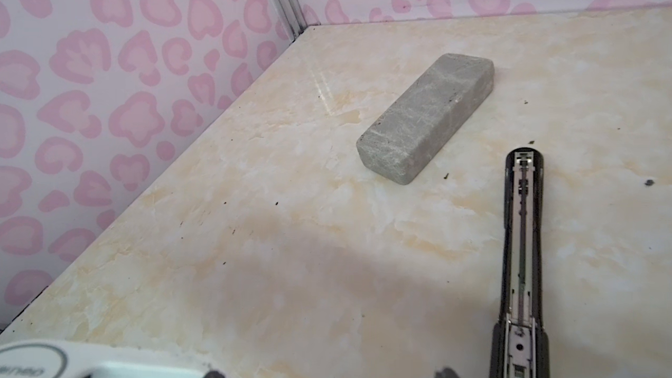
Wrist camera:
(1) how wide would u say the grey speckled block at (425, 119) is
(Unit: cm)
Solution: 6.9 cm wide.
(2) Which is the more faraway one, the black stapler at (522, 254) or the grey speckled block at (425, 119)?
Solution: The grey speckled block sits farther back.
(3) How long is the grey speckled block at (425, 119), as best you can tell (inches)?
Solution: Estimated 6.6 in.
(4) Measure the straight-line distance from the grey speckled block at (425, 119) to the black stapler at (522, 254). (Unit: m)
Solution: They're about 0.158 m apart.
